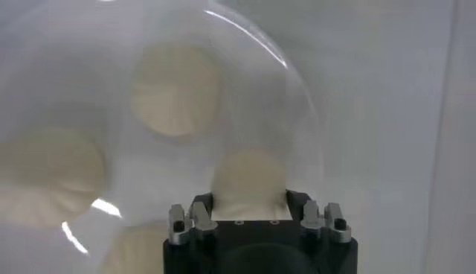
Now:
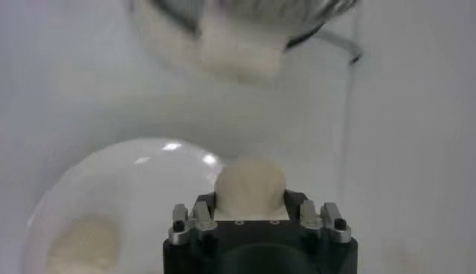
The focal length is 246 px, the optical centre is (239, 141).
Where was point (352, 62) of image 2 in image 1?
out of view
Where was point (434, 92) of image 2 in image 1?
out of view
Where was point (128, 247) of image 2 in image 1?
[124, 174]
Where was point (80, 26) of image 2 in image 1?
out of view
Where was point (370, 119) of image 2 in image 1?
out of view
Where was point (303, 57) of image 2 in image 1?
out of view
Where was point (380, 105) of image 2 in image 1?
out of view
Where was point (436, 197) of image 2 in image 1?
out of view
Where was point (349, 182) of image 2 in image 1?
[460, 91]
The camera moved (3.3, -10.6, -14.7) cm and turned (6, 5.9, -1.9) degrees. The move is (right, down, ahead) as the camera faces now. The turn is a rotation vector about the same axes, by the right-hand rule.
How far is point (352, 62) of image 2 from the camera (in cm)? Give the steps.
Same point in image 1: out of view, so can't triangulate
Depth ≈ 51.6 cm
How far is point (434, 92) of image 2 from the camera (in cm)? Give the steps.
Same point in image 1: out of view, so can't triangulate
Depth ≈ 59.7 cm
